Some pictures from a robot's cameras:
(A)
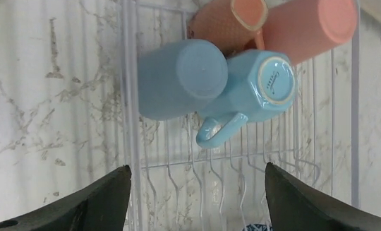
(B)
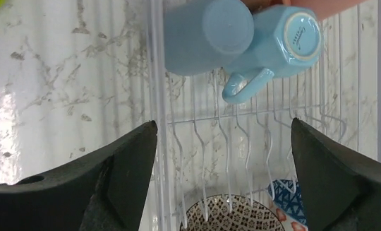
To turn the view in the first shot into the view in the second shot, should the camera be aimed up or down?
Down
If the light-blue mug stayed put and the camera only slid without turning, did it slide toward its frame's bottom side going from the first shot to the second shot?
Yes
